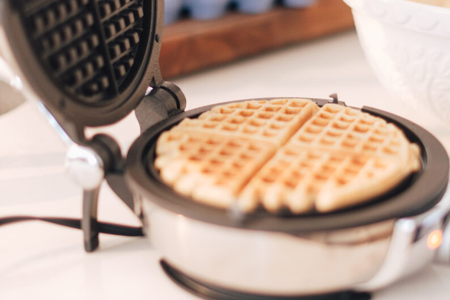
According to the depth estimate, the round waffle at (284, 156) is 0.93m from the camera.
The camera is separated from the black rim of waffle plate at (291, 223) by 0.86m.
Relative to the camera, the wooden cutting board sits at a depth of 1.33m.
